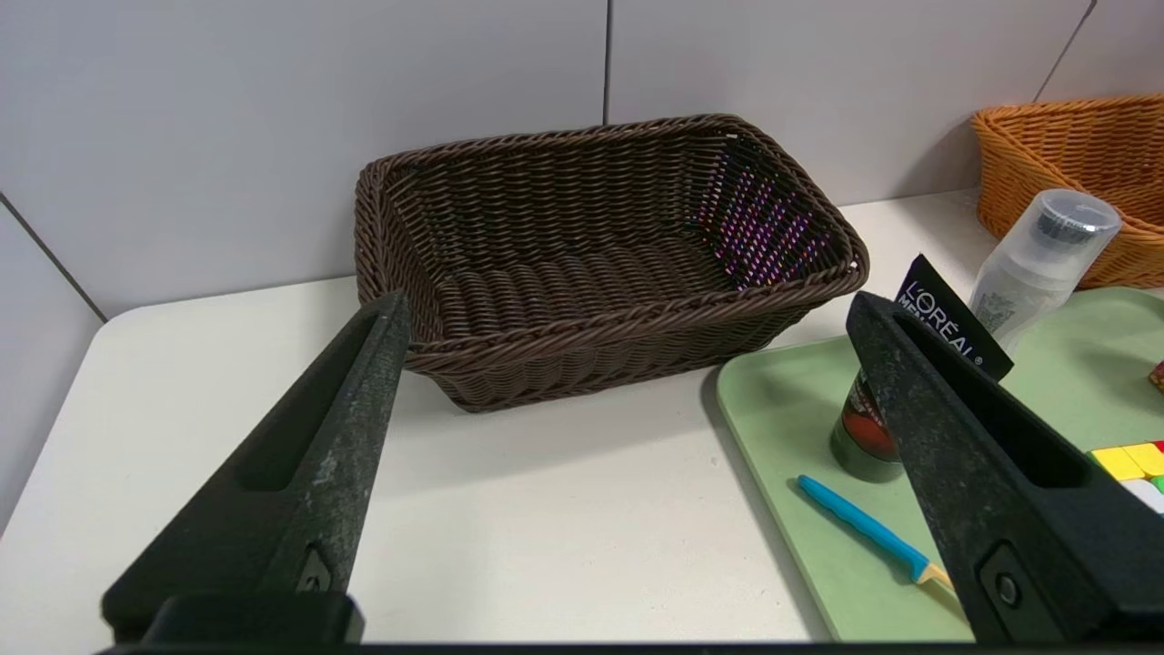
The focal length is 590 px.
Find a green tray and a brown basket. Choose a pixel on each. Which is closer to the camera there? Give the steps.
Green tray: at (1088, 353), depth ≈ 42.1 cm
Brown basket: at (607, 256), depth ≈ 48.5 cm
Comparison: 42.1 < 48.5
Closer to the camera: green tray
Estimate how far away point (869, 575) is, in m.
0.31
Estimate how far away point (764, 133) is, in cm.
47.9
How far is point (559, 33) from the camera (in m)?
0.39
